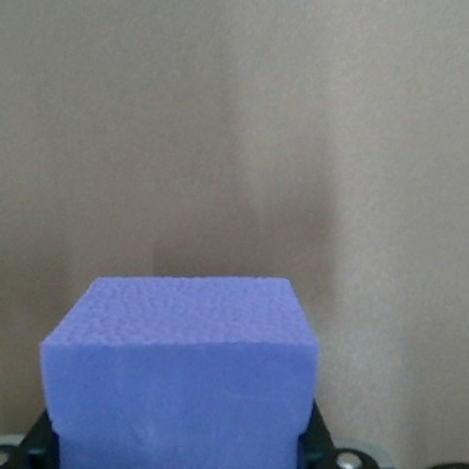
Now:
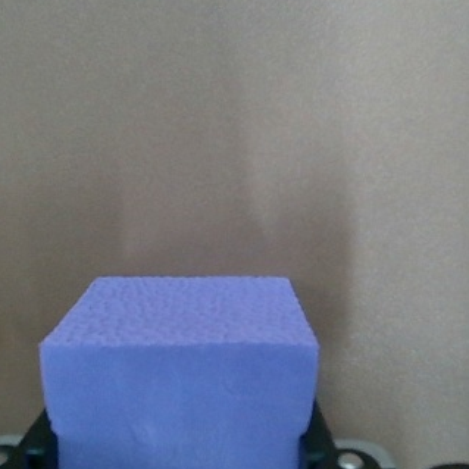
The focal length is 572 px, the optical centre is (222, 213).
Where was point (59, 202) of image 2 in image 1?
[11, 256]
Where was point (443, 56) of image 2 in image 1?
[359, 123]
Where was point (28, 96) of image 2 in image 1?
out of view
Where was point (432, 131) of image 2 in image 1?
[351, 191]
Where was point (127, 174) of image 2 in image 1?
[72, 231]
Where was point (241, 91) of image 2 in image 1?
[176, 156]
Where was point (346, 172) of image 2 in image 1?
[273, 228]
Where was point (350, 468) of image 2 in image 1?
on the gripper
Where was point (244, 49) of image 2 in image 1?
[178, 117]
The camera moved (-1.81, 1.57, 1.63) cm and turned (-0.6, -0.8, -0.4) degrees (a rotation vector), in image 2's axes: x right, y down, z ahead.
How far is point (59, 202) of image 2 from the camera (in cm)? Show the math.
Same point in image 1: (11, 256)
Lens distortion: small
Corrected for the turn = (11, 256) rotated by (0.6, 0.8, 0.4) degrees = (20, 248)
Shift in y = 248 − 202 = 46 px
Pixels from centre = 248 − 213 = 35 px
Depth = (focal length × move down − pixels from centre × move ahead) ÷ shift = (572 × 1.57 − 35 × 1.63) ÷ 46 = (898.04 − 57.05) ÷ 46 = 840.99 ÷ 46 = 18.3 cm
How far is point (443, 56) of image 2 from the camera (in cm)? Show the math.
Same point in image 1: (359, 123)
Lens distortion: small
Corrected for the turn = (359, 123) rotated by (0.6, 0.8, 0.4) degrees = (368, 118)
Shift in x = 368 − 443 = -75 px
Pixels from centre = 368 − 222 = 146 px
Depth = (focal length × move right − pixels from centre × move ahead) ÷ shift = (572 × (-1.81) − 146 × 1.63) ÷ (-75) = (-1035.32 − 237.98) ÷ (-75) = -1273.3 ÷ (-75) = 17.0 cm
